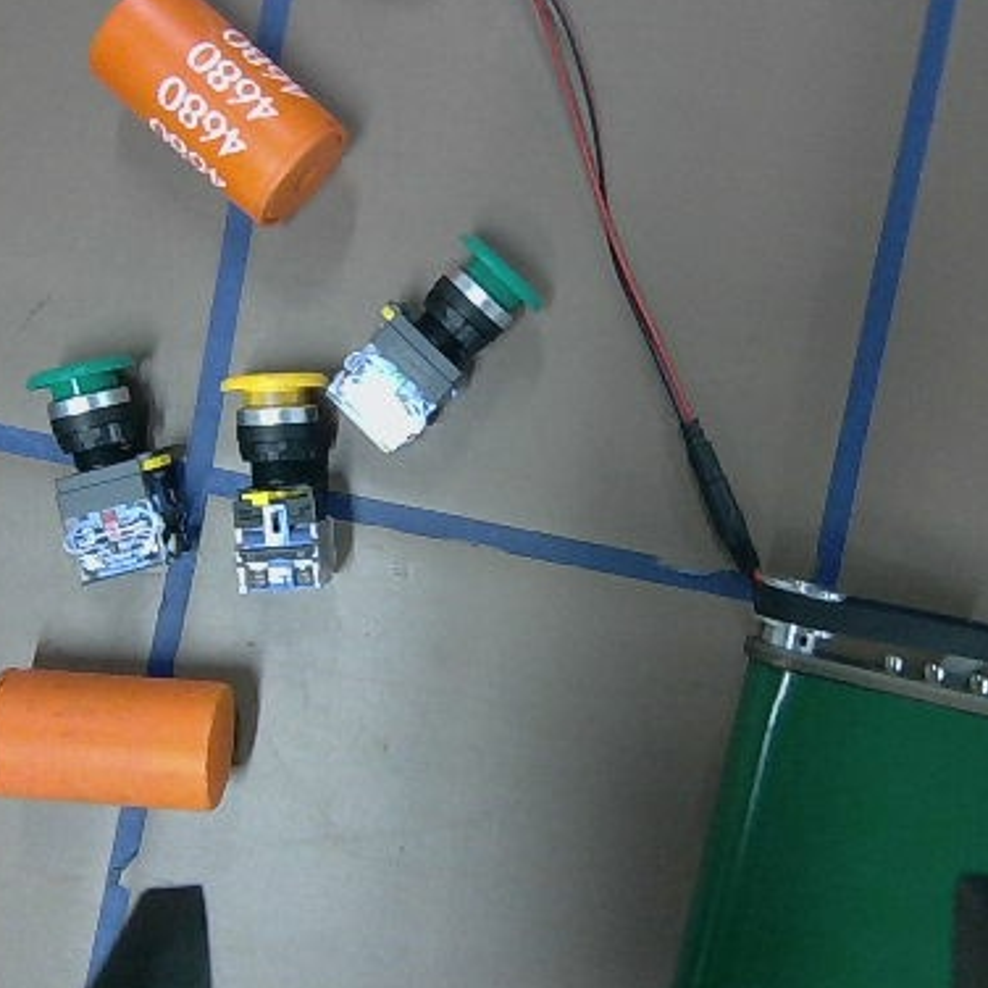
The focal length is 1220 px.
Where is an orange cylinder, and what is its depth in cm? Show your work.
Position in the image: (195, 80)
Edges: (171, 145), (259, 51)
Size in pixels = sqrt((259 - 171)^2 + (145 - 51)^2) = 129 px
Real size: about 4.4 cm
Distance = focal length * real size / size in pixels = 1220 * 4.4 / 129 = 41.6 cm
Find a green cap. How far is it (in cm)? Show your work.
Position in the image: (487, 269)
Edges: (461, 241), (526, 306)
Size in pixels = sqrt((526 - 461)^2 + (306 - 241)^2) = 92 px
Real size: about 3.2 cm
Distance = focal length * real size / size in pixels = 1220 * 3.2 / 92 = 42.4 cm
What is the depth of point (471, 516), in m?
0.46
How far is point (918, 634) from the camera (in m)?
0.40
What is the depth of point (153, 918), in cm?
13.6
